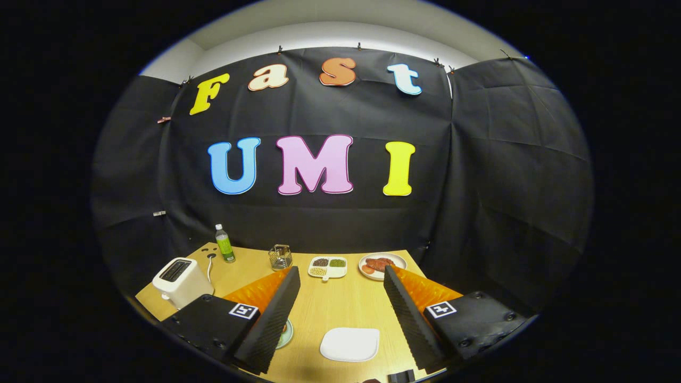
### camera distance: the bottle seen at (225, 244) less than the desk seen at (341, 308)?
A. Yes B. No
B

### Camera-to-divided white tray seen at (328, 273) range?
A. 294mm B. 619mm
B

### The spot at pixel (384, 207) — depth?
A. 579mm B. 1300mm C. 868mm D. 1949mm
C

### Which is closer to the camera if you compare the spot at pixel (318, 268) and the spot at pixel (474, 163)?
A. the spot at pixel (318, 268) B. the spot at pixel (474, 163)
A

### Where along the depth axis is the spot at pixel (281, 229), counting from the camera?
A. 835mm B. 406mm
A

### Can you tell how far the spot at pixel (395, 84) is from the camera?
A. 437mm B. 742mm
B

